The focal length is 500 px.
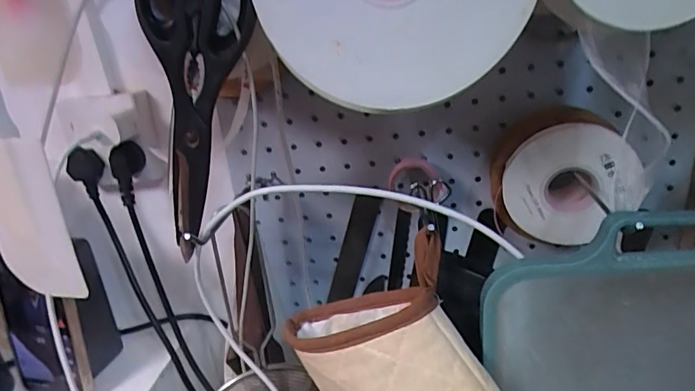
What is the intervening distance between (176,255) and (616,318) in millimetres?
426

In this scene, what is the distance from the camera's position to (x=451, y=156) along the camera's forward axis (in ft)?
1.55

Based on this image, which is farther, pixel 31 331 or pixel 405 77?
pixel 31 331

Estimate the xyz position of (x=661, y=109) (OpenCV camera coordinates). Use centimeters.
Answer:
(27.4, -7.5, 43.5)

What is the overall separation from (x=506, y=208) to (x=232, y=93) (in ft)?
0.86

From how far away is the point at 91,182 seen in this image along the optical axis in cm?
50.7

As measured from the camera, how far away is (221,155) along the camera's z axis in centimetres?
49.5

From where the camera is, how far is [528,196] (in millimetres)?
406

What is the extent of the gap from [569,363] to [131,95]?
447 mm

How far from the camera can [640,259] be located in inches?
11.95

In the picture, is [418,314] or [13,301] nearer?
[418,314]

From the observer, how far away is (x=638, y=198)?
0.33m

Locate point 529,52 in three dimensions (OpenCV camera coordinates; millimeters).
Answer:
(151, -119, 415)

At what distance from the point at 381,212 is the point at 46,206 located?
0.915ft

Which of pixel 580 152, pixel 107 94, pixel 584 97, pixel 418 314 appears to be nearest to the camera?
pixel 418 314

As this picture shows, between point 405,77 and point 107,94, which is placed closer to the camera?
point 405,77

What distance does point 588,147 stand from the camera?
371 millimetres

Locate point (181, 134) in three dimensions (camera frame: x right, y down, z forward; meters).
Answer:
(-0.110, -0.040, 0.331)

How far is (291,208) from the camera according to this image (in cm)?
50.4

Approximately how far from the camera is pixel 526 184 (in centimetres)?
40.1

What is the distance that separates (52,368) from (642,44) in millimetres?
526

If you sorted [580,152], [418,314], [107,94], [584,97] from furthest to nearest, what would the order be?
[107,94], [584,97], [580,152], [418,314]

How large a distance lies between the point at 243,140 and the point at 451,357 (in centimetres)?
27.5
